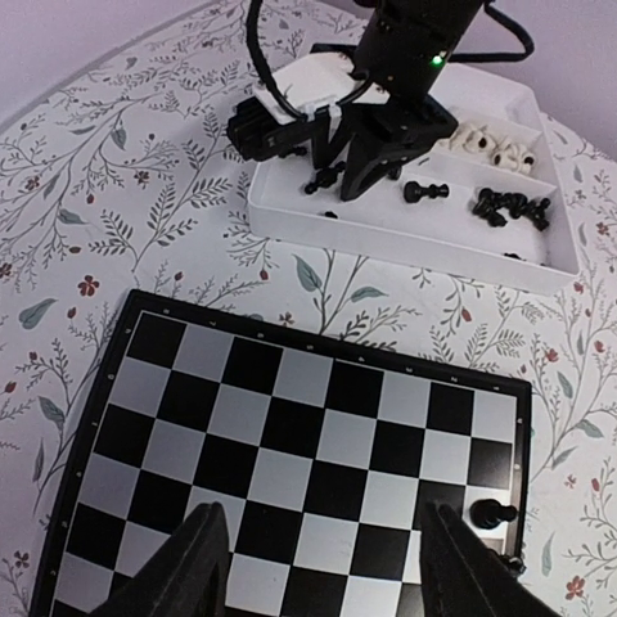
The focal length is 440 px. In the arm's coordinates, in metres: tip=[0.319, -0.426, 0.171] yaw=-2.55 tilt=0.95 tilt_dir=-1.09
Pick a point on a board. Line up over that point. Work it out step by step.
Board: pixel (319, 437)
Where the gripper would land: (285, 521)
Offset right in the picture: about 0.018 m
Offset up in the picture: about 0.049 m
Picture right, in the arm's axes = (cos(yaw), sin(yaw)) = (cos(-2.55), sin(-2.55)) = (-0.830, -0.558)
Picture up, in the arm's axes = (-sin(yaw), cos(yaw)) = (0.558, -0.830)
Move = offset right * picture right + offset up * picture up = 0.018 * (-0.830, -0.558) + 0.049 * (0.558, -0.830) = (0.012, -0.051) m
Goal = tip + move = (0.319, -0.426) + (0.012, -0.051) = (0.331, -0.477) m
Distance to move = sqrt(0.012^2 + (-0.051)^2) = 0.052 m
Lined up already (within 0.02 m)? 0.052 >= 0.02, so no
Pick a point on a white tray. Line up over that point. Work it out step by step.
White tray: pixel (365, 228)
Where the gripper would land: (285, 521)
Offset right in the picture: about 0.048 m
Offset up in the picture: about 0.187 m
Picture right, in the arm's axes = (cos(yaw), sin(yaw)) = (cos(-2.55), sin(-2.55)) = (-0.830, -0.558)
Picture up, in the arm's axes = (-sin(yaw), cos(yaw)) = (0.558, -0.830)
Move = offset right * picture right + offset up * picture up = 0.048 * (-0.830, -0.558) + 0.187 * (0.558, -0.830) = (0.065, -0.182) m
Goal = tip + move = (0.319, -0.426) + (0.065, -0.182) = (0.384, -0.608) m
Distance to move = sqrt(0.065^2 + (-0.182)^2) = 0.193 m
Lined up already (within 0.02 m)? 0.193 >= 0.02, so no
